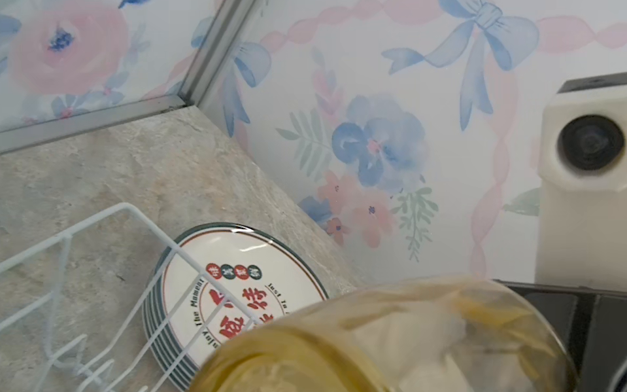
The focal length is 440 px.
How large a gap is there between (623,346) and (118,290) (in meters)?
0.417

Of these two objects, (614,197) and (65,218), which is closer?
(614,197)

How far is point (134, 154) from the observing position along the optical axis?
568mm

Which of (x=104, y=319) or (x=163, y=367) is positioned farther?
(x=104, y=319)

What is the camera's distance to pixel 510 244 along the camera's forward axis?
0.642 m

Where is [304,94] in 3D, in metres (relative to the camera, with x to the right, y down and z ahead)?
(-0.010, -0.146, 0.707)

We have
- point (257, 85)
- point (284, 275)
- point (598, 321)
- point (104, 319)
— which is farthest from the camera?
point (257, 85)

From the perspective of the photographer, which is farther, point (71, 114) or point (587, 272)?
point (71, 114)

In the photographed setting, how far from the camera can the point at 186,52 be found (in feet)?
2.283

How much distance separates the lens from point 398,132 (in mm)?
663

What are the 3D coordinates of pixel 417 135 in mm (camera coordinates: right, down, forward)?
(159, -84, 652)

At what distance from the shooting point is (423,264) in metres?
0.711

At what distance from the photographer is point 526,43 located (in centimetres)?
55.8

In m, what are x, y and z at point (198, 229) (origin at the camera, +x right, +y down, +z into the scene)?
(-0.116, 0.034, 0.472)

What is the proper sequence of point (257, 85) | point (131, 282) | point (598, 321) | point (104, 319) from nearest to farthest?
point (598, 321), point (104, 319), point (131, 282), point (257, 85)

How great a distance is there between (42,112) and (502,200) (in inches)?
23.43

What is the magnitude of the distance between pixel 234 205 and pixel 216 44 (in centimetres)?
25.1

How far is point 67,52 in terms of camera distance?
508 millimetres

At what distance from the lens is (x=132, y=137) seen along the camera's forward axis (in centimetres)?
58.7

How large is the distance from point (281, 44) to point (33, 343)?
49.3 centimetres

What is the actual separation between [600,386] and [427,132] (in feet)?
1.828

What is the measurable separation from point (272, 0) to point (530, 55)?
378 millimetres

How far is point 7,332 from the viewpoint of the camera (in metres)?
0.360
